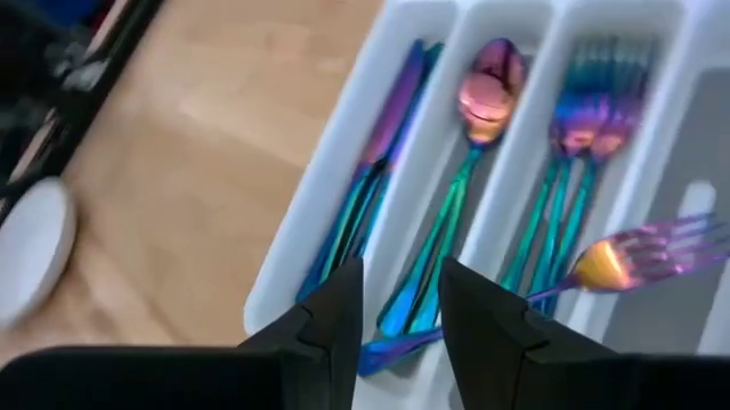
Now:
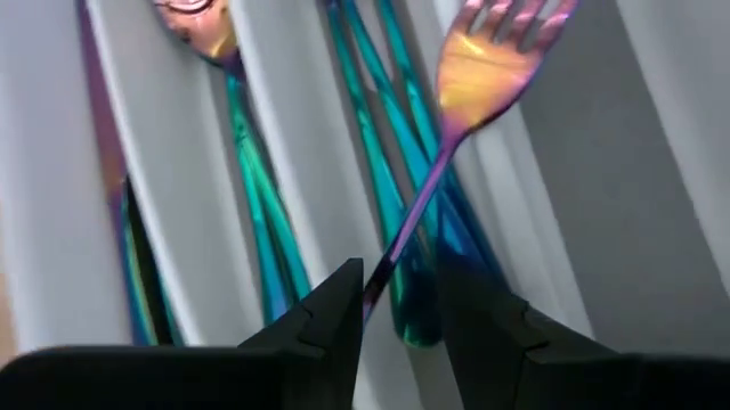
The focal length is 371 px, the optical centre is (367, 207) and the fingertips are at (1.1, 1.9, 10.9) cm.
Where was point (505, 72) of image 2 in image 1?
[619, 277]
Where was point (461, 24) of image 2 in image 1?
[613, 238]
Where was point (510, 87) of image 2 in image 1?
[618, 285]
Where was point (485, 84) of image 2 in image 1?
[604, 275]
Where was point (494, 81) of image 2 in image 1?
[610, 276]
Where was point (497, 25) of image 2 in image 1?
[635, 251]
